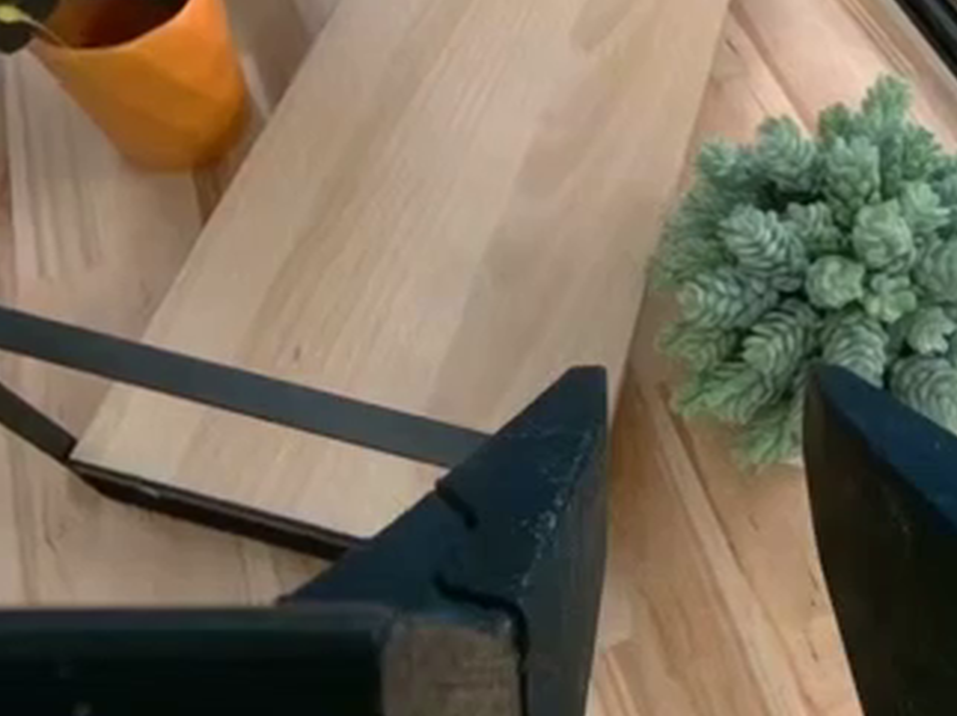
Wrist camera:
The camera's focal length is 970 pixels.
Looking at this frame, should the TCP go left to align with the orange mug at 141,57?
1) No
2) Yes
2
how much further does the gripper need to advance to be level with the orange mug at 141,57
1) 9.3cm
2) 32.9cm
3) 5.0cm
4) 17.5cm
2
